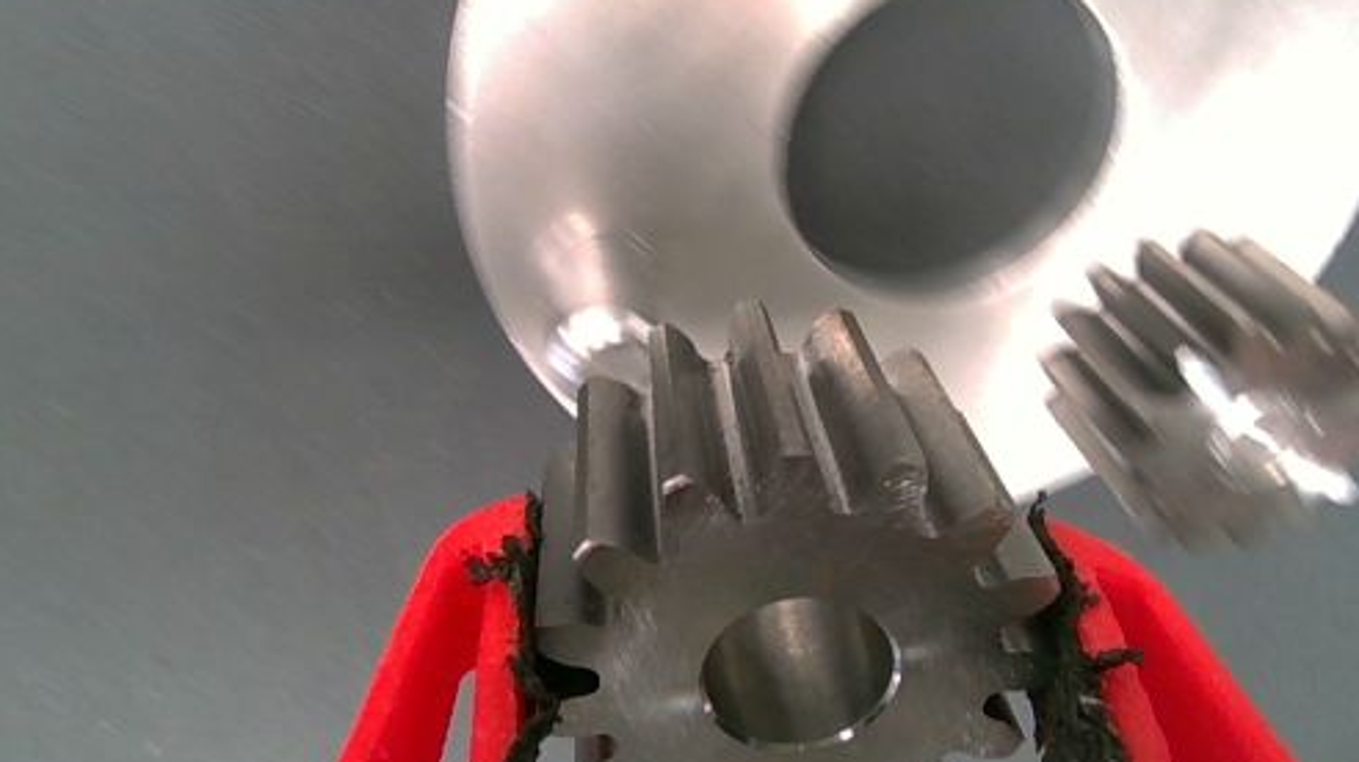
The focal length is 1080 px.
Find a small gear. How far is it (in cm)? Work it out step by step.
Location: (796, 575)
Opposite edges: (542, 565), (1049, 600)
Apparent span = √((1049 − 542)² + (600 − 565)²) = 508 px
True span ≈ 3.9 cm
Distance = focal length × true span / apparent span = 1080 × 3.9 / 508 = 8.3 cm
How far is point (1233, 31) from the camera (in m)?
0.15
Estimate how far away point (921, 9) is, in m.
0.14
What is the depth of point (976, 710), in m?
0.09
